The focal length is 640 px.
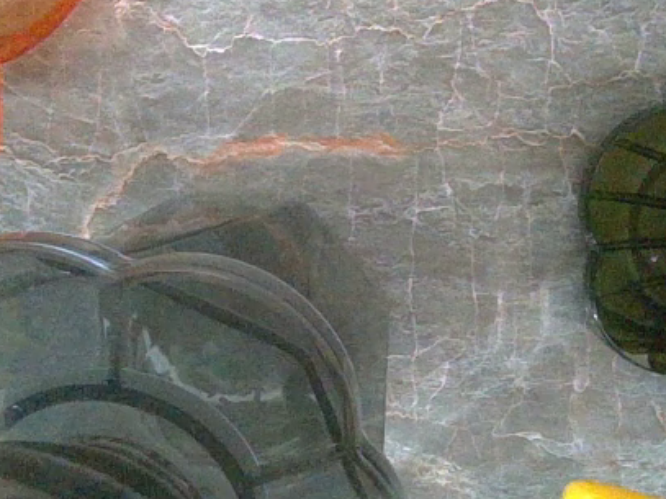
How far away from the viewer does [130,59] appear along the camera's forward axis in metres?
0.187

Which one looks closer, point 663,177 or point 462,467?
point 663,177

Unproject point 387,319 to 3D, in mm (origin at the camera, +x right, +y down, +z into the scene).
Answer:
(16, 21, 194)

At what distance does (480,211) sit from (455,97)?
33 millimetres

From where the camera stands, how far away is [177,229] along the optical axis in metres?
0.194

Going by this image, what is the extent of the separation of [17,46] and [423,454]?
17.3cm

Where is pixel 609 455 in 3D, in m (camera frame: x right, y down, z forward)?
(0.086, 0.064, 0.195)

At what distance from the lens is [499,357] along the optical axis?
193mm

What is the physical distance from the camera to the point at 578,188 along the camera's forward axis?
0.601ft

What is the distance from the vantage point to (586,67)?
17.8cm

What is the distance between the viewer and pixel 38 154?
19.3 centimetres

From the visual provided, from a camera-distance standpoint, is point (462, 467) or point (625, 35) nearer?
point (625, 35)

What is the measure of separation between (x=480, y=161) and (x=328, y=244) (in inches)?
1.98

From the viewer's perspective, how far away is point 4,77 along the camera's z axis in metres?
0.190

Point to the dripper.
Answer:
[210,424]

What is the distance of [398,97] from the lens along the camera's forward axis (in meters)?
0.183

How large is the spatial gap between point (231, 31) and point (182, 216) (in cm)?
5.5
